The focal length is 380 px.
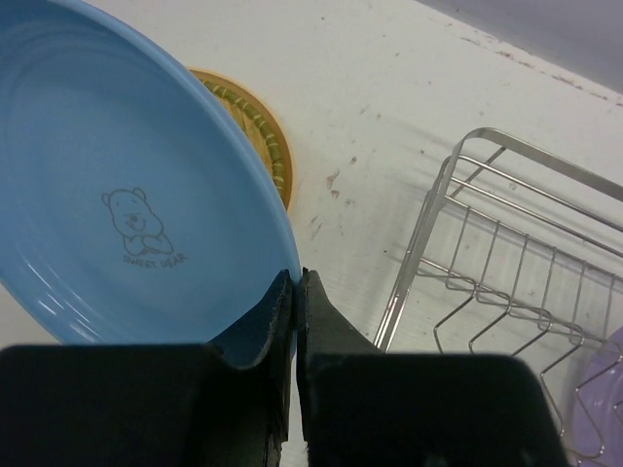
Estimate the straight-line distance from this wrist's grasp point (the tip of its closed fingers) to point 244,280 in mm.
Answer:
32

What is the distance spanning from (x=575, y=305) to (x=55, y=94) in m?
0.423

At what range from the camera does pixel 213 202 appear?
15.7cm

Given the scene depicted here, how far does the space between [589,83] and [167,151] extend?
1.540 ft

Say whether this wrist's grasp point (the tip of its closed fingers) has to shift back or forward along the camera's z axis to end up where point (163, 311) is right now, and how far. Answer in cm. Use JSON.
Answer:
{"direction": "forward", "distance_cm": 5.0}

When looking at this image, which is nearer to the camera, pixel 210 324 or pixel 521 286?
pixel 210 324

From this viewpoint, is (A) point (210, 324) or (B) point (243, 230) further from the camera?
(A) point (210, 324)

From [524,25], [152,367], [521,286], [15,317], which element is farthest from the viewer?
[524,25]

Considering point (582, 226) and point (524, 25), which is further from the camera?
point (524, 25)

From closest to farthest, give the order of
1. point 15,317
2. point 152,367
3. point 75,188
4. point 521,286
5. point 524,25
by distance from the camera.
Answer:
1. point 152,367
2. point 75,188
3. point 15,317
4. point 521,286
5. point 524,25

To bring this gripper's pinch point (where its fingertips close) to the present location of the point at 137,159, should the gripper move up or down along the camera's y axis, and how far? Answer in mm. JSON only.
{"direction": "up", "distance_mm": 58}

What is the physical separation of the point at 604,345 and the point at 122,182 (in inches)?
15.25

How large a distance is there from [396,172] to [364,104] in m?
0.076

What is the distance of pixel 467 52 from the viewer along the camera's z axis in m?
0.405

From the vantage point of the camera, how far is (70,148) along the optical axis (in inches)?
6.62

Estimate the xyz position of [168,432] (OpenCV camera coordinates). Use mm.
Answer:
(-12, 16, 30)

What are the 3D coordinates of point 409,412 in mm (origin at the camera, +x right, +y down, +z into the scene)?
(8, 15, 31)

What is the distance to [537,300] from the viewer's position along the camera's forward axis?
0.352 meters

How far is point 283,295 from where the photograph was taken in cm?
11.7

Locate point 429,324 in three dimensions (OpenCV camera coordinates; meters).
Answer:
(0.100, 0.078, 0.336)

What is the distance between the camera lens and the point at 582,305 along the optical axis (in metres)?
0.357

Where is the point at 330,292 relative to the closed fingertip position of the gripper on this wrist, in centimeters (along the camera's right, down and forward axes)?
(1.9, 2.4, 18.4)

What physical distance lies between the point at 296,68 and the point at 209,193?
265mm

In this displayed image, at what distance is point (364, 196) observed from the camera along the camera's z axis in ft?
1.166

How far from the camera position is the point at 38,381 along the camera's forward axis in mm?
32

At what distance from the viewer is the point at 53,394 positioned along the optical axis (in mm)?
32

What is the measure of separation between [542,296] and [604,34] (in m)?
0.291
